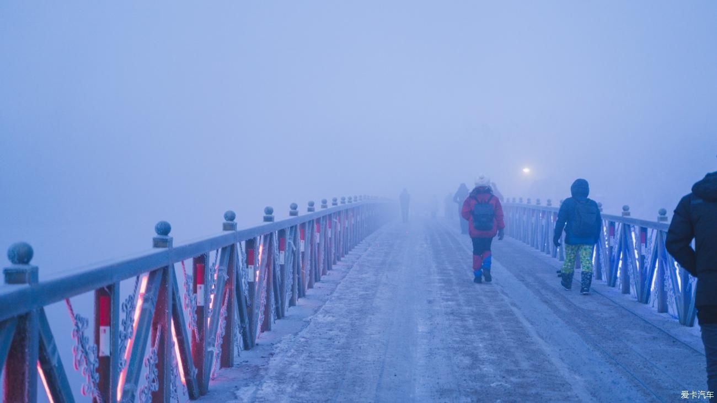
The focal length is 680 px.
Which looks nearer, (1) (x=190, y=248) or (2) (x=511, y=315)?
(1) (x=190, y=248)

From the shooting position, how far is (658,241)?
929cm

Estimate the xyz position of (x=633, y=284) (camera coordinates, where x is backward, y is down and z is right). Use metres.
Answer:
(-10.66, 1.30, 4.28)

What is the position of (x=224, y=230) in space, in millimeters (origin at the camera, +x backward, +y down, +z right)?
(-6137, 262, -1204)

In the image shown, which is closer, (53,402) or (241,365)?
(53,402)

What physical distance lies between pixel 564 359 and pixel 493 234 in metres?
5.77

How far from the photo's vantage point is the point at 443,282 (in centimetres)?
1191

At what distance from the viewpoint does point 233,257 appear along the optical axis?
6.17 m

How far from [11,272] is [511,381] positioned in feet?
13.8

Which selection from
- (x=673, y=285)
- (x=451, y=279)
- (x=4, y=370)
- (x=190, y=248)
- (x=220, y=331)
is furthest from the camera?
(x=451, y=279)

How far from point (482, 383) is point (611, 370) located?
52.3 inches

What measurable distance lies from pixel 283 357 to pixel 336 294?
3957 millimetres

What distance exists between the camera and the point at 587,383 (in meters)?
5.74

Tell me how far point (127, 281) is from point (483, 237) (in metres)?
25.2

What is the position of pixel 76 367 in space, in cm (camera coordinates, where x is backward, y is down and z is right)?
(-336, 82, -138)

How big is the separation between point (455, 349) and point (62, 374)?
453 centimetres

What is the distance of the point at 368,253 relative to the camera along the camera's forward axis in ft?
57.1

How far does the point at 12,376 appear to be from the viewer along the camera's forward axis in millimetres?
2734

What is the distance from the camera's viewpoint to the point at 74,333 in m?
3.26

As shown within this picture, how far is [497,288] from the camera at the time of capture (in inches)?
444

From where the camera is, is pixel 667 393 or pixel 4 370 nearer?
pixel 4 370

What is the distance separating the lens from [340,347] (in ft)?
23.1

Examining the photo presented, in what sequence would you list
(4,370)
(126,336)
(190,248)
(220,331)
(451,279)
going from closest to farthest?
1. (4,370)
2. (126,336)
3. (190,248)
4. (220,331)
5. (451,279)
